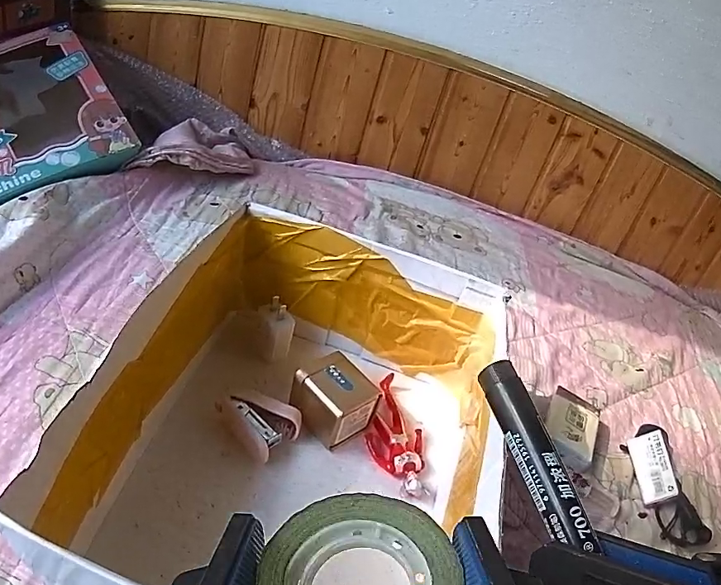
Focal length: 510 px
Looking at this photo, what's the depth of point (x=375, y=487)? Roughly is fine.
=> 36 cm.
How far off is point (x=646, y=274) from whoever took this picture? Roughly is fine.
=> 80 cm.
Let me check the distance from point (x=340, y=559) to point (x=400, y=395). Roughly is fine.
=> 34 cm.
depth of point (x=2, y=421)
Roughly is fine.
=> 32 cm.
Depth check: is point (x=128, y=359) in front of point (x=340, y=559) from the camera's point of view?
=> No.
